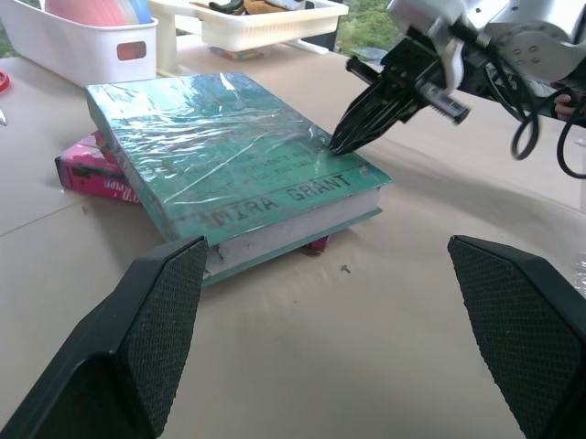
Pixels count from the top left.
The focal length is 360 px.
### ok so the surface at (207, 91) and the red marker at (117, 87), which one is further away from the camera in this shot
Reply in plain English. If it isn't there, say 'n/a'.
n/a

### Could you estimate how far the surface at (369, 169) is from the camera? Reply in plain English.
Its depth is about 28 centimeters.

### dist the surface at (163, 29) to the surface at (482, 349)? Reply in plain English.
I'd say 56 centimeters.

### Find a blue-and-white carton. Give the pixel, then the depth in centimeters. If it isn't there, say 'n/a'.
n/a

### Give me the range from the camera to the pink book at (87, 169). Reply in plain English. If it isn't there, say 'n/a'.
Maybe 28 centimeters.

